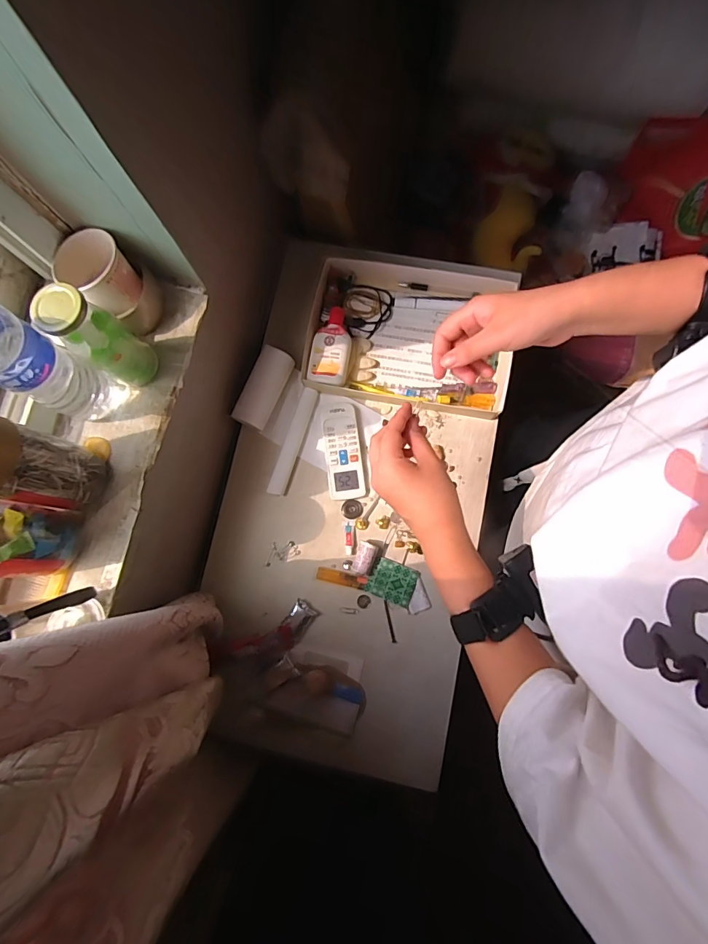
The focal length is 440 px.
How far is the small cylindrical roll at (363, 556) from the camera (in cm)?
64.8
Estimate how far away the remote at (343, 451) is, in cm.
68.3
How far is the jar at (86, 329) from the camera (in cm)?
45.5
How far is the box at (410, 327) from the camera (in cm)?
69.7
